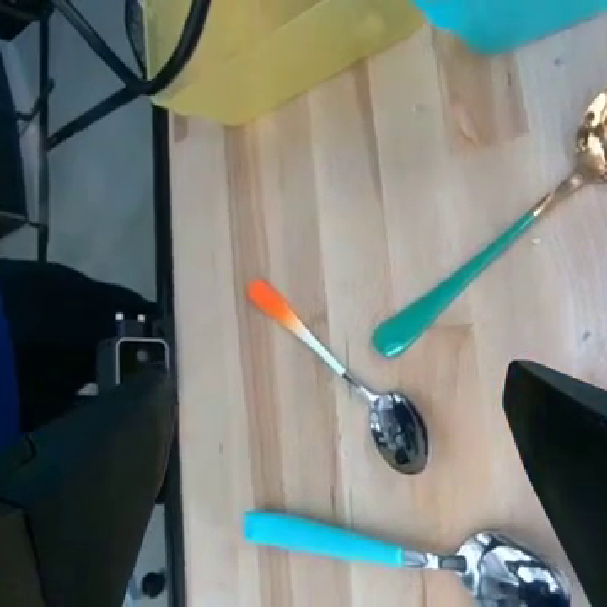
Query: Say the move that gets the fingers lined up with the light blue handle @ (x=388, y=548).
Result: Move 37 mm right and 171 mm down.
Query: How far is the gold spoon @ (x=557, y=186) from the tool's pointing line, up or down, in the wrist camera image?
Result: That's 14 mm up, gripper frame.
Query: Is the orange handle @ (x=277, y=307) within a radius of 500 mm around the gripper fingertips?
Result: Yes.
Query: How far do I need to slide sideways to line up with the gold spoon @ (x=557, y=186)?
Result: Best guess: 117 mm right.
Query: Advance the TCP 80 mm along its approach direction: would it remain short of the light blue handle @ (x=388, y=548)?
Result: Yes.
